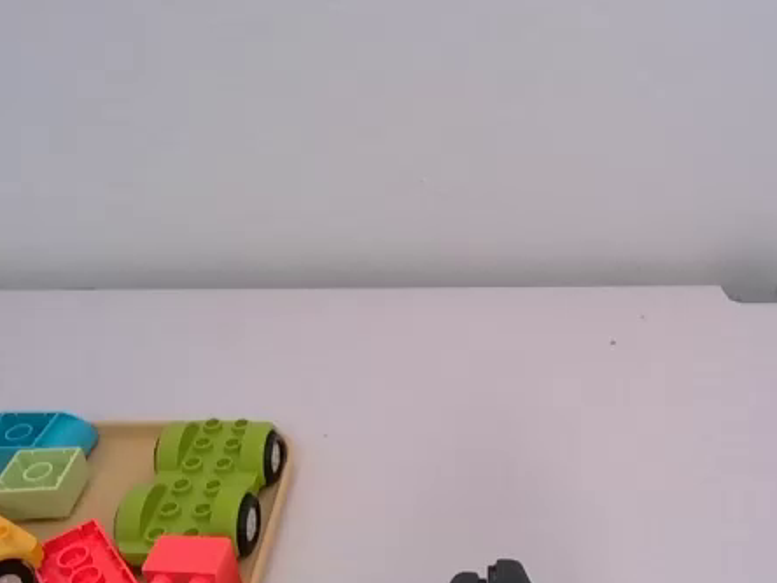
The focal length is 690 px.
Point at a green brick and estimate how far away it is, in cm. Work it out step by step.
Pixel: (39, 485)
Edge pixels: (39, 450), (39, 517)
Apparent size = 517 - 450 = 67 px
Actual size ~ 3.5 cm
Depth = focal length * actual size / apparent size = 690 * 3.5 / 67 = 36.0 cm
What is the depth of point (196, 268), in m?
0.585
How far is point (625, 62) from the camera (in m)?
0.507
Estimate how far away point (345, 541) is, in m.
0.339
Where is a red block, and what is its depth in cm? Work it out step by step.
Pixel: (191, 573)
Edge pixels: (146, 579), (238, 579)
Apparent size = 238 - 146 = 92 px
Actual size ~ 3.7 cm
Depth = focal length * actual size / apparent size = 690 * 3.7 / 92 = 27.8 cm
